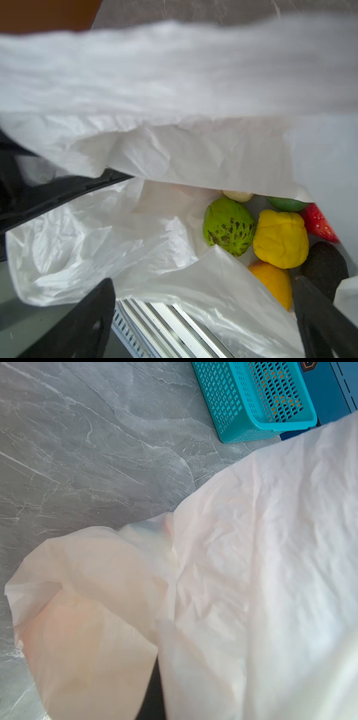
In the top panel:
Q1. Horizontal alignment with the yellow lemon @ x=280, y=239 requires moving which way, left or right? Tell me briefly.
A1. The yellow lemon @ x=280, y=239? right.

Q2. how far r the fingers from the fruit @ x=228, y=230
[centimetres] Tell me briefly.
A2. 14.9cm, roughly.

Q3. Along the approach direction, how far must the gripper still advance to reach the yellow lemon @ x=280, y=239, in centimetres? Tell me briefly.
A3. Approximately 11.7cm.

